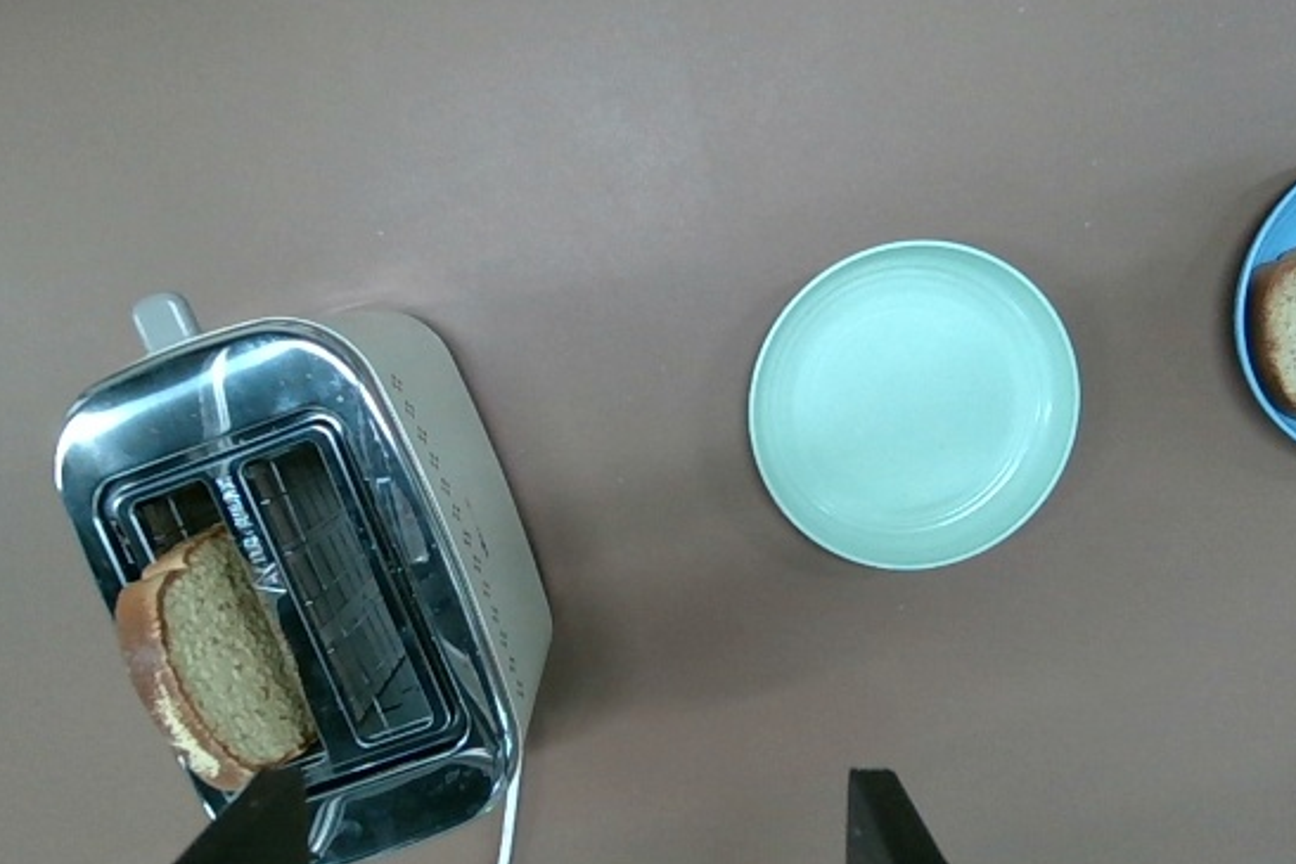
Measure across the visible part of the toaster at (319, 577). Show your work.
Real span ≈ 24.5 cm
Endpoints: (218, 331), (427, 837)
Apparent span = √((427 - 218)² + (837 - 331)²) = 547 px
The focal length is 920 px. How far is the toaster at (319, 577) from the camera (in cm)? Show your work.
Distance from the camera = focal length × real span / apparent span = 920 × 24.5 / 547 = 41.2 cm
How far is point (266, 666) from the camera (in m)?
0.41
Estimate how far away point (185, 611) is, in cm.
37.8
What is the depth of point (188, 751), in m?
0.37
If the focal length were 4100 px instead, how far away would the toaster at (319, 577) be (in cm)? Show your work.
Distance from the camera = focal length × real span / apparent span = 4100 × 24.5 / 547 = 183.6 cm
